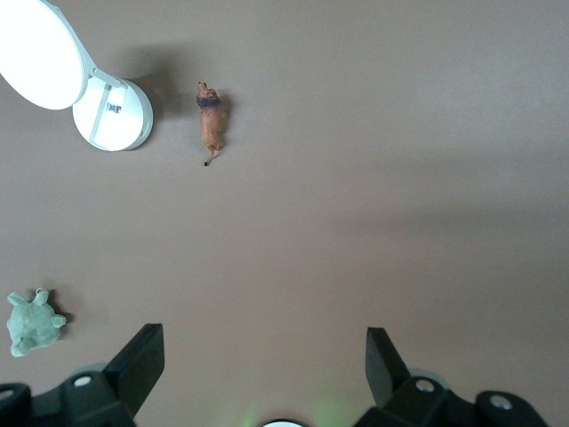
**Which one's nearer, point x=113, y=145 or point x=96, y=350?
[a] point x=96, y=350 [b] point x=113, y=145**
b

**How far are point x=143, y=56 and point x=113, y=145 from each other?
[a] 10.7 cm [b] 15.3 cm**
b

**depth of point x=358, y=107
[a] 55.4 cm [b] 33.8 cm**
a

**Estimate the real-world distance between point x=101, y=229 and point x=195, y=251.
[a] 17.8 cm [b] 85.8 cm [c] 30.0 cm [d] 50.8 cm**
a

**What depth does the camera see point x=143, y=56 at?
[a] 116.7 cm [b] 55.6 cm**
b

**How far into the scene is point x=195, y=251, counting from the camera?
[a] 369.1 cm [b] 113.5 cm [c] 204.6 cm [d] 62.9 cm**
d

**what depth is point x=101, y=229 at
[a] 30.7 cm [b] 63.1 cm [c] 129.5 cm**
b

